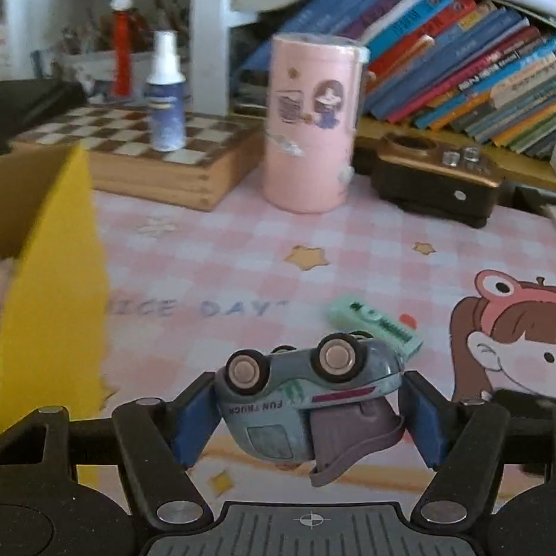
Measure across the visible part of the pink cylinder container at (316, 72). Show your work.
Real span ≈ 7.9 cm
Edge pixels: (267, 120), (354, 128)
Span in the image = sqrt((354 - 267)^2 + (128 - 120)^2) = 87 px
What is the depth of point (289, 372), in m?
0.125
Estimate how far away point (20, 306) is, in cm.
13.8
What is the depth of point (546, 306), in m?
0.349
